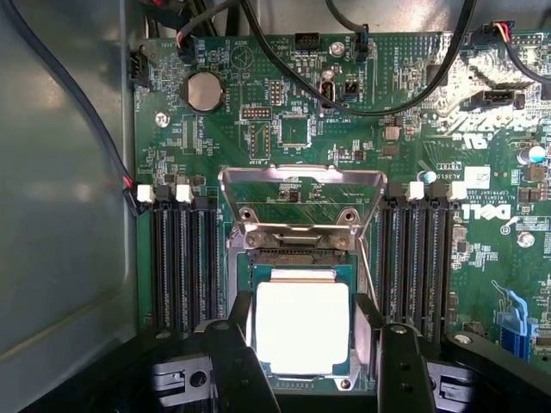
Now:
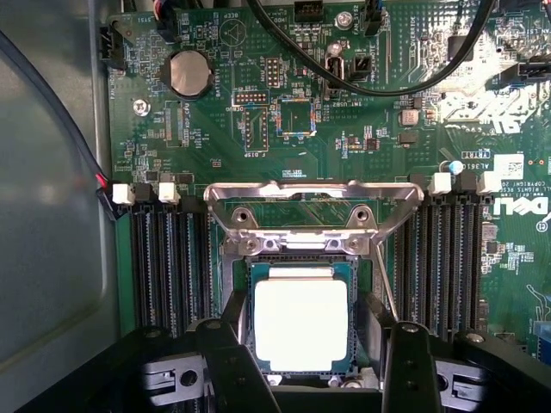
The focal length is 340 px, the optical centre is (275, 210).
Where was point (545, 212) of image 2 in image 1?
[508, 217]
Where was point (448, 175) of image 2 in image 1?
[421, 183]
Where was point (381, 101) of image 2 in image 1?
[368, 118]
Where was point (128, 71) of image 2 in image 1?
[152, 88]
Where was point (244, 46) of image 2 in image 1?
[251, 69]
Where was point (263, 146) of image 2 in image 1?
[265, 155]
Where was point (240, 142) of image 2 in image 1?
[246, 151]
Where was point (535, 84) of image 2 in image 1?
[499, 108]
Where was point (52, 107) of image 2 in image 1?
[92, 120]
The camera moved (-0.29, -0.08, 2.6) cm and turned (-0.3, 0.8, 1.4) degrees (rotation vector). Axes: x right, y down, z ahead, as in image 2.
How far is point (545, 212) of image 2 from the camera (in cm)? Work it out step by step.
Match in image 1: (508, 217)
Lens distortion: small
With the camera's turn undone = (508, 217) rotated by (0.3, -0.8, -1.4) degrees = (501, 210)
Shift in x = 501 - 545 = -44 px
Pixels from centre = 501 - 275 = 226 px
Depth = (focal length * move right - pixels from centre * move ahead) / shift = (340 * (-0.29) - 226 * 2.6) / (-44) = (-98.6 - 587.6) / (-44) = -686.2 / (-44) = 15.6 cm
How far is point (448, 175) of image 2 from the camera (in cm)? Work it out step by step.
Match in image 1: (421, 183)
Lens distortion: small
With the camera's turn undone = (421, 183) rotated by (0.3, -0.8, -1.4) degrees = (415, 178)
Shift in x = 415 - 448 = -33 px
Pixels from centre = 415 - 275 = 140 px
Depth = (focal length * move right - pixels from centre * move ahead) / shift = (340 * (-0.29) - 140 * 2.6) / (-33) = (-98.6 - 364) / (-33) = -462.6 / (-33) = 14.0 cm
